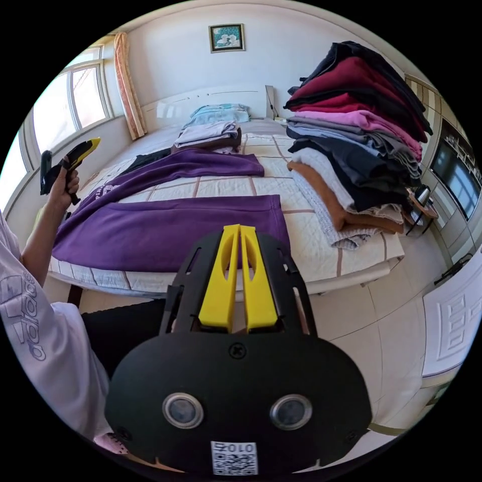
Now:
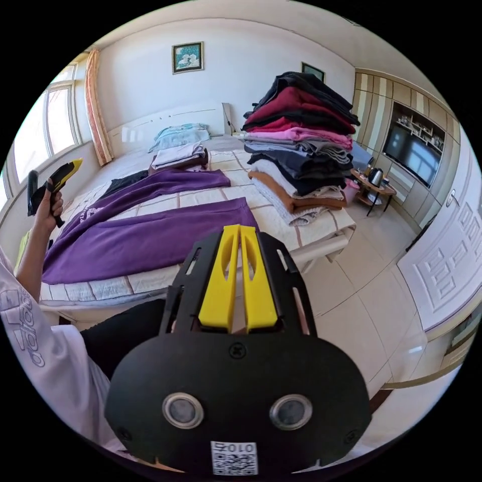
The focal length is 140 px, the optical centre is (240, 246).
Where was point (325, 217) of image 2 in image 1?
[375, 242]
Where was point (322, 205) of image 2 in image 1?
[376, 226]
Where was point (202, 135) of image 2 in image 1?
[241, 116]
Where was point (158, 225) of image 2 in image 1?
[166, 217]
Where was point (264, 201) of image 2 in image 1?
[303, 204]
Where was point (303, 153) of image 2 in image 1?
[373, 151]
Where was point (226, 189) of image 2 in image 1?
[258, 179]
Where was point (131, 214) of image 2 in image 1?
[143, 197]
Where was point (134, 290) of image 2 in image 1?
[131, 286]
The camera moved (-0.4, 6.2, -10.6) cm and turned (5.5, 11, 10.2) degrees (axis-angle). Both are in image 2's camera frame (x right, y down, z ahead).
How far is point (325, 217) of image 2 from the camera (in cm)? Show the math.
In image 1: (375, 242)
Lens distortion: too large to triangulate
Depth by eye ≈ 44.8 cm
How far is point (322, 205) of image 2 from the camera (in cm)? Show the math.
In image 1: (376, 226)
Lens distortion: too large to triangulate
Depth by eye ≈ 40.5 cm
